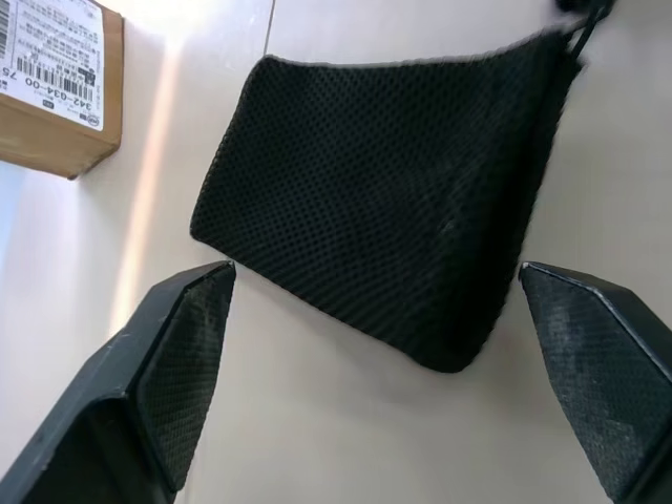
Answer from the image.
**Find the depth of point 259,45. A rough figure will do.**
0.21 m

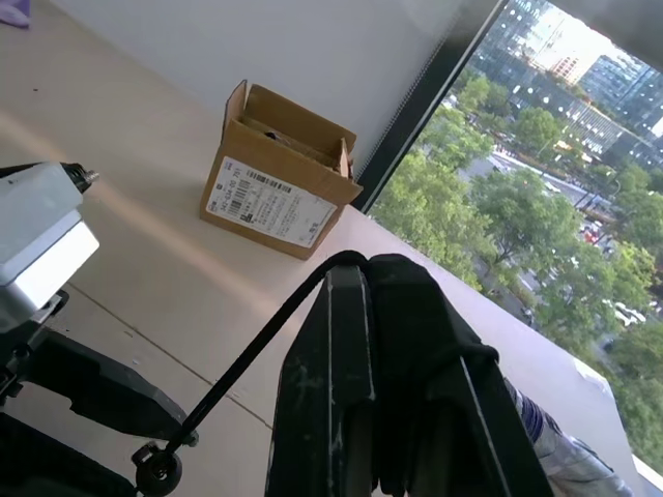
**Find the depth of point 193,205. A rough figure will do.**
0.45 m

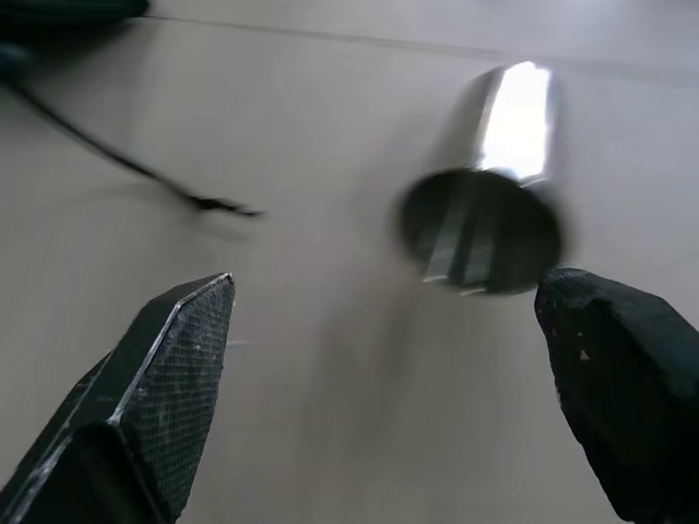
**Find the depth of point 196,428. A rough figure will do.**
0.07 m

